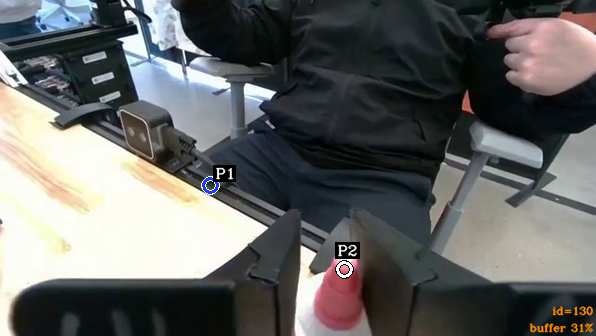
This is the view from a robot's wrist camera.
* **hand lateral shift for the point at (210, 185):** 9 centimetres left
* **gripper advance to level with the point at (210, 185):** 16 centimetres
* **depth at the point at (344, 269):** 8 centimetres
